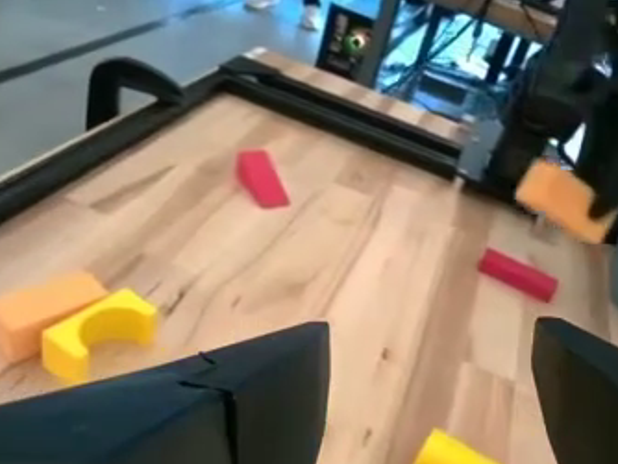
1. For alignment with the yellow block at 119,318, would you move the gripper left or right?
left
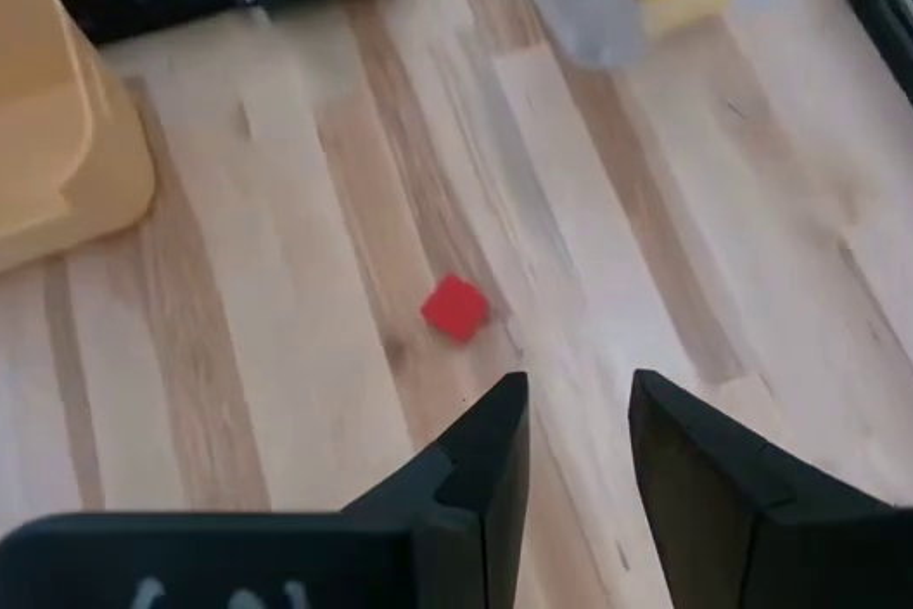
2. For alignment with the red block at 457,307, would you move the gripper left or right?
left
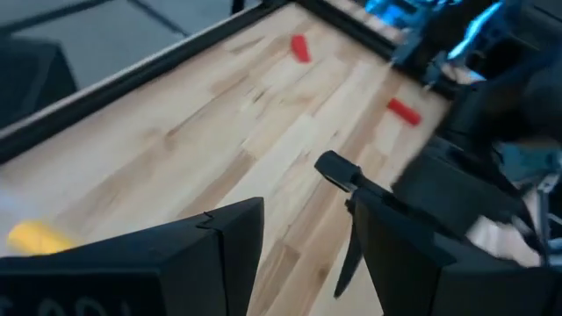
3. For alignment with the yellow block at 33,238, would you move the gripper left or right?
left
